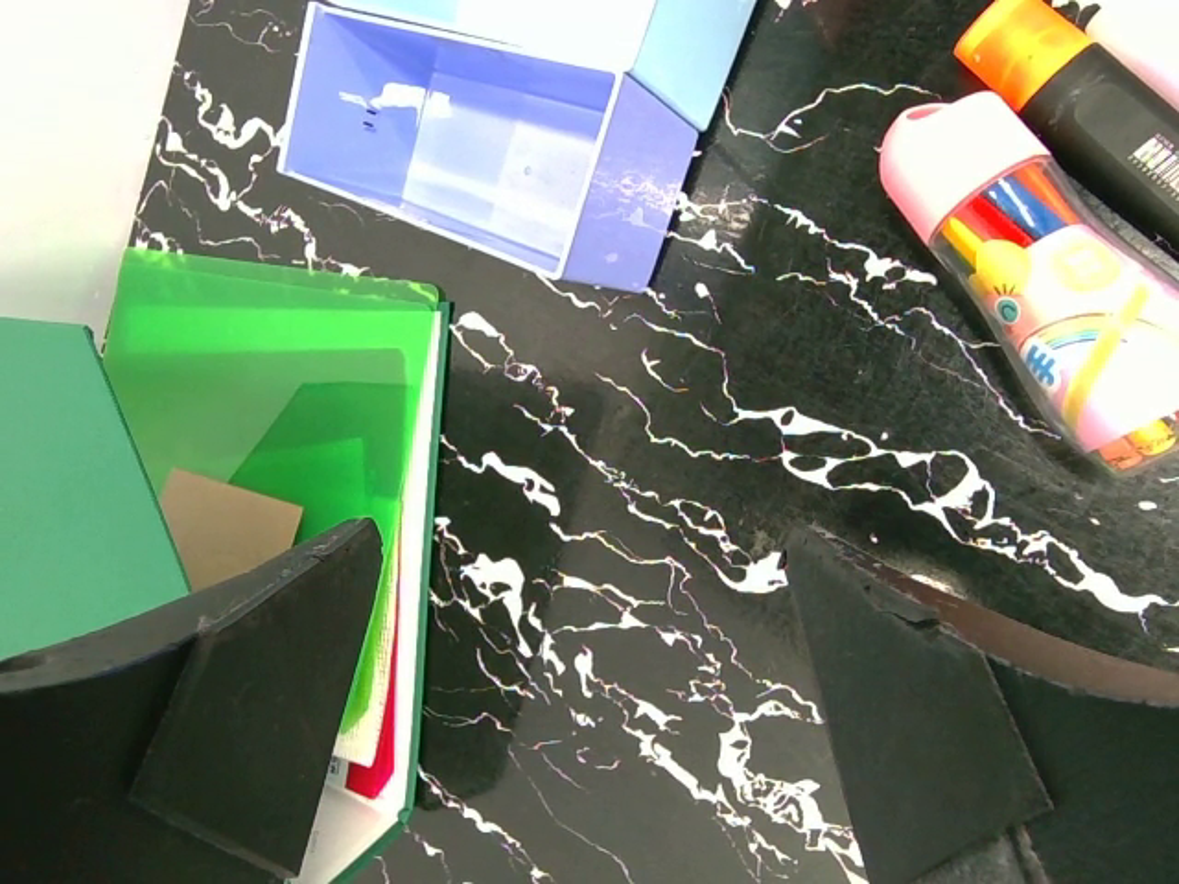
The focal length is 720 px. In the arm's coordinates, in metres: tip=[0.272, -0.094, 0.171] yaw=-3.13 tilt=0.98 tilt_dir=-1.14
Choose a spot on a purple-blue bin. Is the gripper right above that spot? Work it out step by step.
Purple-blue bin: at (538, 161)
Going straight down, the gripper lands at: (794, 498)
Offset right in the image ≈ -0.121 m
Offset up in the image ≈ 0.155 m
Image right, in the arm's axes = (cos(yaw), sin(yaw)) = (cos(-3.13), sin(-3.13)) = (-1.000, -0.012)
Image up, in the arm's axes = (-sin(yaw), cos(yaw)) = (0.012, -1.000)
Move = offset right × image right + offset up × image up = -0.121 × (-1.000, -0.012) + 0.155 × (0.012, -1.000) = (0.123, -0.154) m
Target = tip + move = (0.272, -0.094) + (0.123, -0.154) = (0.395, -0.248) m
Distance to move = √(0.123² + (-0.154)²) = 0.197 m
Lined up (within 0.02 m)? 0.197 ≥ 0.02, so no
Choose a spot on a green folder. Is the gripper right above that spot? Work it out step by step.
Green folder: at (87, 557)
Going straight down, the gripper lands at: (794, 498)
Offset right in the image ≈ -0.187 m
Offset up in the image ≈ -0.019 m
Image right, in the arm's axes = (cos(yaw), sin(yaw)) = (cos(-3.13), sin(-3.13)) = (-1.000, -0.012)
Image up, in the arm's axes = (-sin(yaw), cos(yaw)) = (0.012, -1.000)
Move = offset right × image right + offset up × image up = -0.187 × (-1.000, -0.012) + (-0.019) × (0.012, -1.000) = (0.187, 0.021) m
Target = tip + move = (0.272, -0.094) + (0.187, 0.021) = (0.459, -0.073) m
Distance to move = √(0.187² + 0.021²) = 0.188 m
Lined up (within 0.02 m)? 0.188 ≥ 0.02, so no
